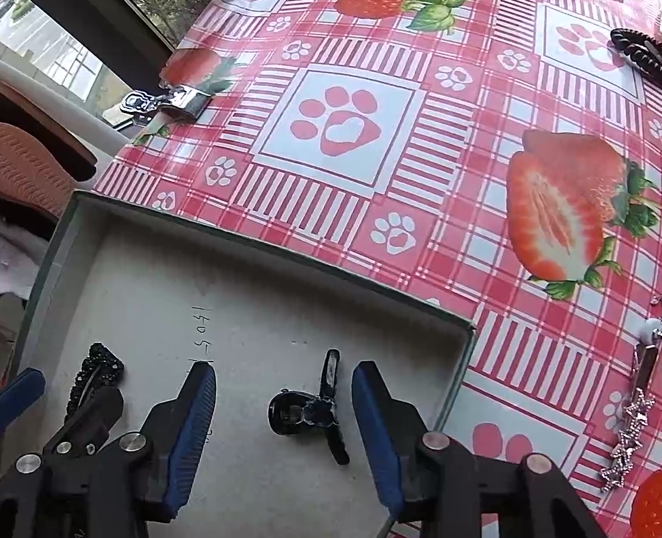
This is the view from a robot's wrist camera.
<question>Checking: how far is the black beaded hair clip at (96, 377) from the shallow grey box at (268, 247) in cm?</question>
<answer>12.5</answer>
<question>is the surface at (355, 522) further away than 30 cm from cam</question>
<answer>No.</answer>
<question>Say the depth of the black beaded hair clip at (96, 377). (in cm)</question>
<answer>16.0</answer>
